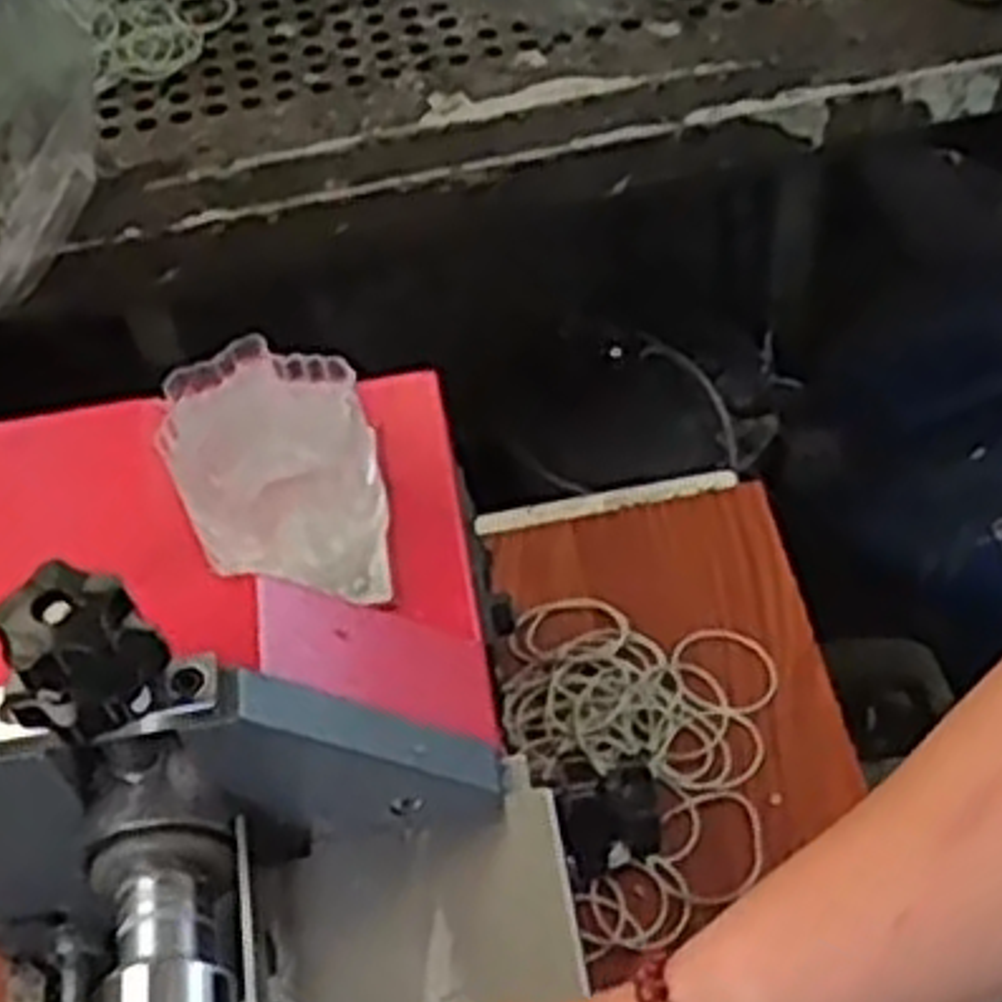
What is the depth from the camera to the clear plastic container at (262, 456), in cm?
57.1
